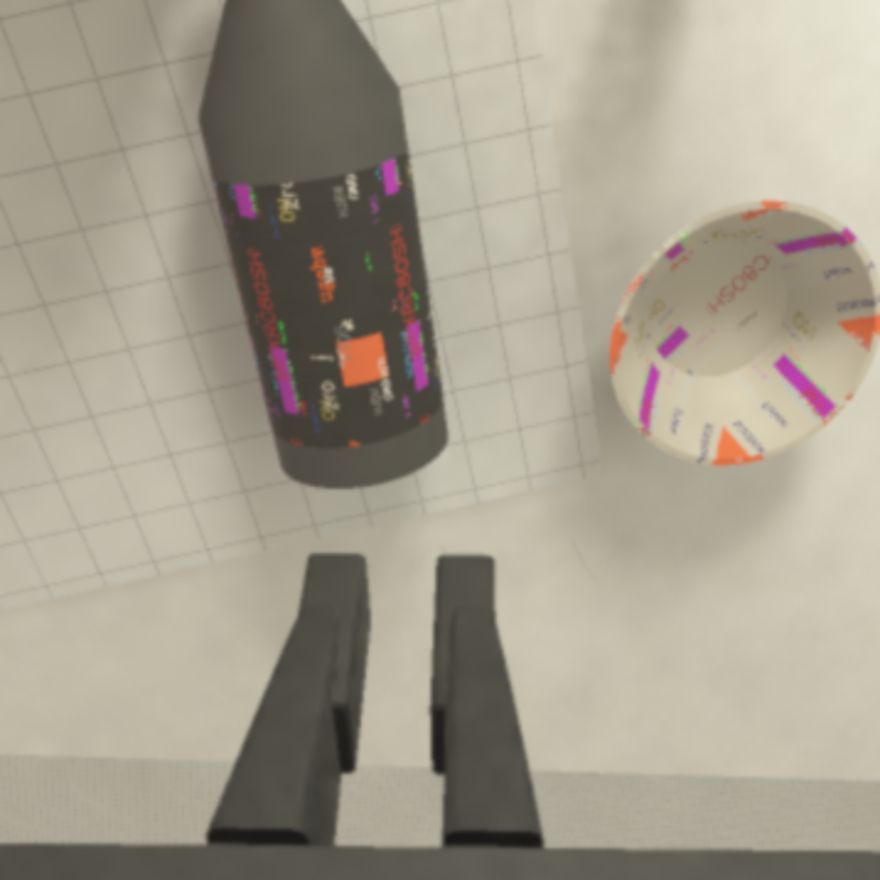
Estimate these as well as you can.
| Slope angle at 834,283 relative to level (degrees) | 58 |
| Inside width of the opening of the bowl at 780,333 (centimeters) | 8.8 |
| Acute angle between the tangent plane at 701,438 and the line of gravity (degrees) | 28 |
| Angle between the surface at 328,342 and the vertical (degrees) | 84 |
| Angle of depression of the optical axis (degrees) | 63 |
